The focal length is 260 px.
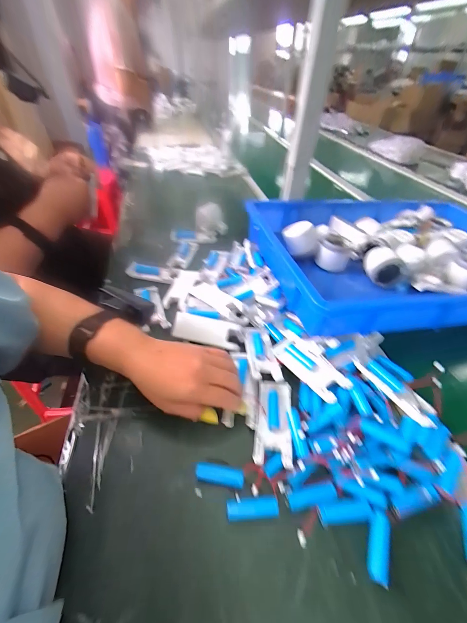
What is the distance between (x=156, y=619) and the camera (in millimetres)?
211

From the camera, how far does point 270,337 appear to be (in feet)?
1.38

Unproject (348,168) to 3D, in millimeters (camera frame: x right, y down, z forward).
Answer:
(994, -1234, 2225)

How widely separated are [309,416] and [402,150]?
4.316 feet

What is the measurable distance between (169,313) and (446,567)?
0.44 m

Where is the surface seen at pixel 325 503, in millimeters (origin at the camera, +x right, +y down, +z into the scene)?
(93, 193, 261)

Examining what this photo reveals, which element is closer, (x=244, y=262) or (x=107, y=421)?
(x=107, y=421)

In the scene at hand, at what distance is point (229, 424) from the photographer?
31.1cm

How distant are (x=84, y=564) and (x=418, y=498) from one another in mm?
321

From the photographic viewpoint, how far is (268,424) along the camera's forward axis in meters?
0.31

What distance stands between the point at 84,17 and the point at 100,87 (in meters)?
0.44

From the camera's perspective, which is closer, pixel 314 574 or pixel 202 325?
pixel 314 574

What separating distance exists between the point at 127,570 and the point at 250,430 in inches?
6.53

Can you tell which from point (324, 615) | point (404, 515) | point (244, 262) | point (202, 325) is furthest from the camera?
point (244, 262)

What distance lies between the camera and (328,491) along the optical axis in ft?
0.88

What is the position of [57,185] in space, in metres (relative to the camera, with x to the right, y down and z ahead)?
(-0.360, -0.257, 0.529)

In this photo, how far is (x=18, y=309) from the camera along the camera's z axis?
10.17 inches

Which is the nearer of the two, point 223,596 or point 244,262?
point 223,596

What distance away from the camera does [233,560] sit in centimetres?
24.1

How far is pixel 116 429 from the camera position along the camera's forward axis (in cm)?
31.4

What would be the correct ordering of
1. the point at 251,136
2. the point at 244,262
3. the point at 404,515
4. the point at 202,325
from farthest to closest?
the point at 251,136, the point at 244,262, the point at 202,325, the point at 404,515

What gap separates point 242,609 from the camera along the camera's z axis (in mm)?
217

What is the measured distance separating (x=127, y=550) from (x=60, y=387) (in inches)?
43.23
